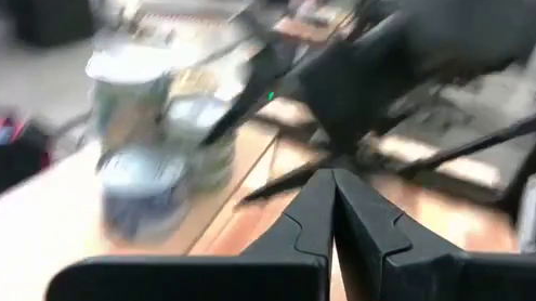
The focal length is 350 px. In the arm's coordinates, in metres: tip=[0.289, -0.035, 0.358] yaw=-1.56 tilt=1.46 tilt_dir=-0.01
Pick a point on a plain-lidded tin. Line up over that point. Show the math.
Plain-lidded tin: pixel (145, 180)
Going straight down, the gripper lands: below the image
Offset right in the image ≈ -0.137 m
Offset up in the image ≈ 0.193 m
Image right, in the arm's axes = (cos(yaw), sin(yaw)) = (cos(-1.56), sin(-1.56)) = (0.011, -1.000)
Image up, in the arm's axes = (-sin(yaw), cos(yaw)) = (1.000, 0.011)
Move = offset right · image right + offset up · image up = -0.137 · (0.011, -1.000) + 0.193 · (1.000, 0.011) = (0.191, 0.139) m
Goal = tip + move = (0.289, -0.035) + (0.191, 0.139) = (0.480, 0.104) m
Length of the move = √(0.191² + 0.139²) = 0.236 m
Lined up before moving (within 0.02 m)? 0.236 ≥ 0.02, so no
